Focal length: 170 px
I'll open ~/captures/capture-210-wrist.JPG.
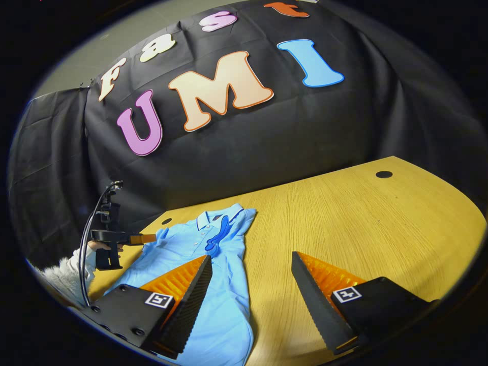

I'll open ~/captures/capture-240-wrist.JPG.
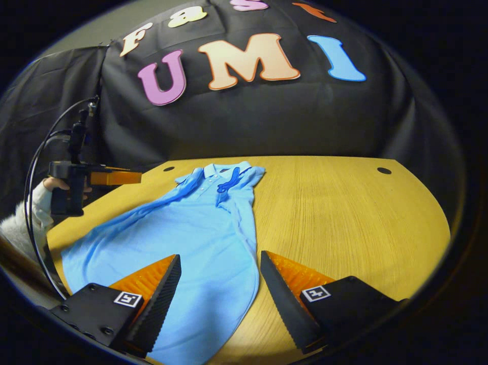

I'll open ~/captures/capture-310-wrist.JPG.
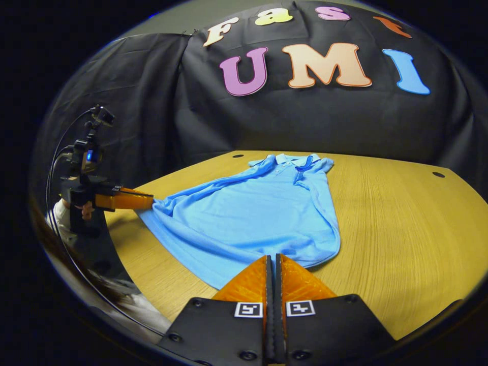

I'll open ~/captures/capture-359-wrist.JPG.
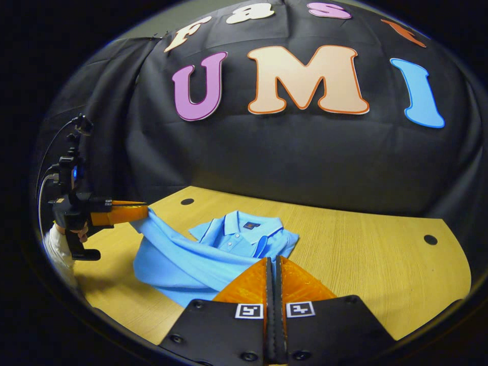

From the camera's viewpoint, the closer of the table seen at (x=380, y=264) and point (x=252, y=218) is the table seen at (x=380, y=264).
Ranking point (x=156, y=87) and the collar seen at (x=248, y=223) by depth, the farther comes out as point (x=156, y=87).
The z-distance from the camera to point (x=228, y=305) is 61 mm.
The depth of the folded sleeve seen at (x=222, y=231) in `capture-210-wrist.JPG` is 371 mm.
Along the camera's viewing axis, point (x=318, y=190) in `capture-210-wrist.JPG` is 451 mm out.
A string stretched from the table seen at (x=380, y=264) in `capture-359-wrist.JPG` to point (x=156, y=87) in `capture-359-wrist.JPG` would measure 1082 mm.
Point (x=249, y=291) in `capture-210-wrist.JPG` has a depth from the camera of 196 mm.
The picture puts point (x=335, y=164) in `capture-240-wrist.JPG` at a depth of 501 mm.
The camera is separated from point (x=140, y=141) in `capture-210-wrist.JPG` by 630 mm.
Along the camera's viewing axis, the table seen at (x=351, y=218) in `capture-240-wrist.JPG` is 245 mm out.
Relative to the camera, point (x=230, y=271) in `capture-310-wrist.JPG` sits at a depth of 163 mm.
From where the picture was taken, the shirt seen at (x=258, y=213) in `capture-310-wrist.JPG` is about 279 mm away.
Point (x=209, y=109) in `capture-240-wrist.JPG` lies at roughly 615 mm from the camera.
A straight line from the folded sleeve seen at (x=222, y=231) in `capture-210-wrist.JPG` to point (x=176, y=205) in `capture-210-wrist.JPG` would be 470 mm long.
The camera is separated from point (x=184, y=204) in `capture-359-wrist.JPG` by 593 mm.
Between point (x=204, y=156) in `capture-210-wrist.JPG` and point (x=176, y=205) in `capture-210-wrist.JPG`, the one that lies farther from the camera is point (x=176, y=205) in `capture-210-wrist.JPG`.
